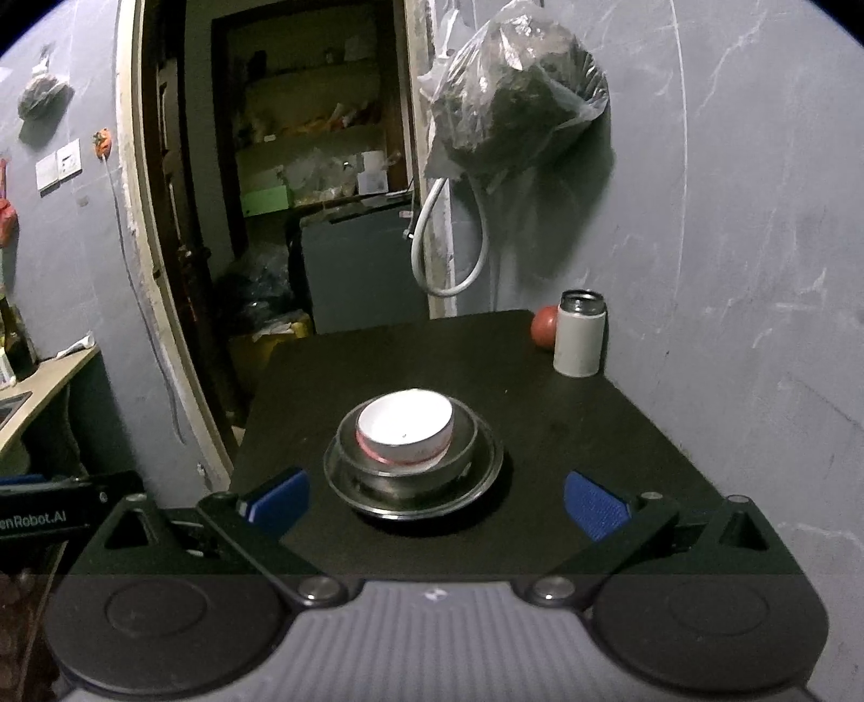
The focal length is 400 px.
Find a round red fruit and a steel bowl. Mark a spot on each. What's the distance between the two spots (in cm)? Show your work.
Round red fruit: pixel (542, 326), depth ≈ 57.2 cm
Steel bowl: pixel (464, 448), depth ≈ 33.4 cm
Offset across the image ≈ 18.2 cm
Depth offset = 57.2 - 33.4 = 23.8 cm
Distance = √(offset across the image² + depth offset²) = √(18.2² + 23.8²) = 30.0 cm
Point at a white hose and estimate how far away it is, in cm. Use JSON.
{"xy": [418, 251], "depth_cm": 78.5}
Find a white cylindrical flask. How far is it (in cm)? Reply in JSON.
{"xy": [579, 335], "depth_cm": 50.1}
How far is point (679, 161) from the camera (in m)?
0.31
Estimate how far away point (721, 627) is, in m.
0.04
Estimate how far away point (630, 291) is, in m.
0.44
